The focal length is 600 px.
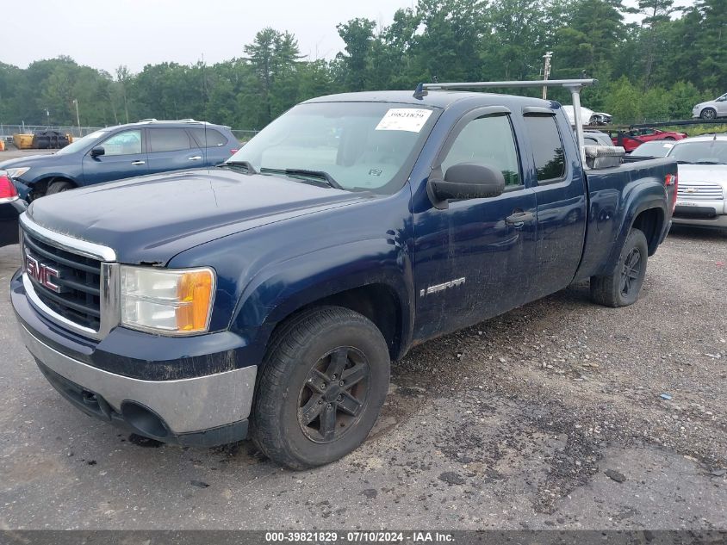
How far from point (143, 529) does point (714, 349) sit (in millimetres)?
4252

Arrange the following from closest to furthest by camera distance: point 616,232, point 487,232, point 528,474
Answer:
point 528,474 → point 487,232 → point 616,232

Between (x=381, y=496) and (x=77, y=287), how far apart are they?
64.4 inches

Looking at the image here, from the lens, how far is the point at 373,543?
8.14 ft

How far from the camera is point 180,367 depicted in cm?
235

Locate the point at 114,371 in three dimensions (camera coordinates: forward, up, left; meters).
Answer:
(2.41, -0.40, 1.00)

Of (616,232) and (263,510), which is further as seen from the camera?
(616,232)

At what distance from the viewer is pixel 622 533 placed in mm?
2560

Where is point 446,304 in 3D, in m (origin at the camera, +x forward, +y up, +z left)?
(3.46, -0.18, -0.48)

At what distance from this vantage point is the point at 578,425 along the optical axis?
345 cm

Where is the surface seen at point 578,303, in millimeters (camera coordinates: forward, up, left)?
(5741, -295, -2045)

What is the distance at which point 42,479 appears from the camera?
287 centimetres

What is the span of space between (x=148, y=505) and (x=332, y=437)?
0.88 m

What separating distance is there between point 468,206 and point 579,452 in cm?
146

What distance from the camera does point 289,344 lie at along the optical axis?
105 inches

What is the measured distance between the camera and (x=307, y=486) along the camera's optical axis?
112 inches

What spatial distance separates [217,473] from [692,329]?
13.7 ft

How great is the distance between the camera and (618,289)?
5.47 meters

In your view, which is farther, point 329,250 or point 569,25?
point 569,25

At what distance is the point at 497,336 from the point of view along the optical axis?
4839mm

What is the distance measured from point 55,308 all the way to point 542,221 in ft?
9.59

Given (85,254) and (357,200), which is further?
(357,200)

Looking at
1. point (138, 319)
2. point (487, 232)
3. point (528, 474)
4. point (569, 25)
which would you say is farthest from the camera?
point (569, 25)
